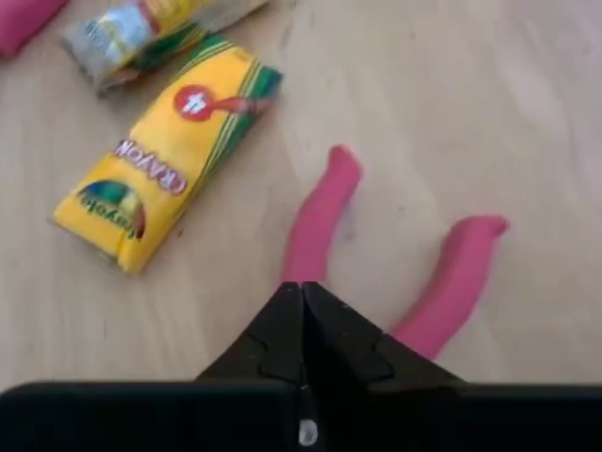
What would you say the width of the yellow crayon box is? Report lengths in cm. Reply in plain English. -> The physical width of the yellow crayon box comes out to 3.2 cm.
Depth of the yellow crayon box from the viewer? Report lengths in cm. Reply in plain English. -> The camera depth at the yellow crayon box is 13.9 cm.
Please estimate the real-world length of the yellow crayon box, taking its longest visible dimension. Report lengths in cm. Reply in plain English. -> The span of the yellow crayon box along its longest direction is 9.1 cm.
